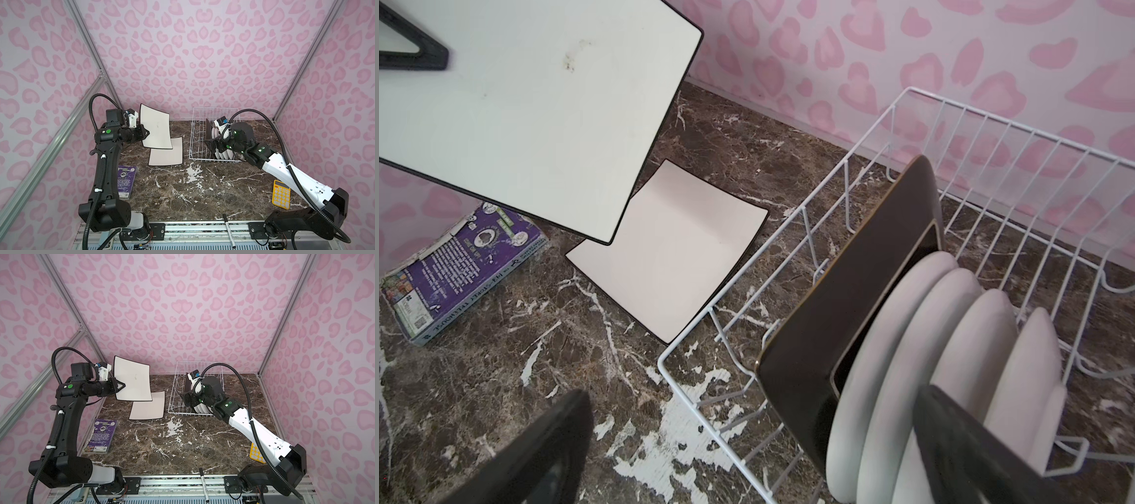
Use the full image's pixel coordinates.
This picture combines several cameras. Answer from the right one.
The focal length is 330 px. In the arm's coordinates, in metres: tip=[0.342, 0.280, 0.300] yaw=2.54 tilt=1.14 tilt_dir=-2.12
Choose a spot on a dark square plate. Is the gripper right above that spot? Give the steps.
Dark square plate: at (859, 288)
Going straight down, the gripper lands at: (784, 467)
Gap right in the picture ≈ 0.060 m
Gap up in the picture ≈ 0.075 m
Picture right, in the arm's axes = (cos(yaw), sin(yaw)) = (cos(2.54), sin(2.54)) = (-0.824, 0.566)
Picture up, in the arm's axes = (-sin(yaw), cos(yaw)) = (-0.566, -0.824)
Move = gap right · picture right + gap up · picture up = 0.060 · (-0.824, 0.566) + 0.075 · (-0.566, -0.824) = (-0.092, -0.028) m
New position = tip + move = (0.342, 0.280) + (-0.092, -0.028) = (0.250, 0.252) m
Distance to move = √((-0.092)² + (-0.028)²) = 0.096 m
Lined up (within 0.02 m)? 0.096 ≥ 0.02, so no
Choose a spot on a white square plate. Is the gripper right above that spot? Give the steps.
White square plate: at (511, 75)
Going straight down, the gripper lands at: (784, 467)
Gap right in the picture ≈ -0.190 m
Gap up in the picture ≈ 0.231 m
Picture right, in the arm's axes = (cos(yaw), sin(yaw)) = (cos(2.54), sin(2.54)) = (-0.824, 0.566)
Picture up, in the arm's axes = (-sin(yaw), cos(yaw)) = (-0.566, -0.824)
Move = gap right · picture right + gap up · picture up = -0.190 · (-0.824, 0.566) + 0.231 · (-0.566, -0.824) = (0.026, -0.298) m
New position = tip + move = (0.342, 0.280) + (0.026, -0.298) = (0.368, -0.018) m
Distance to move = √(0.026² + (-0.298)²) = 0.299 m
Lined up (within 0.02 m)? 0.299 ≥ 0.02, so no
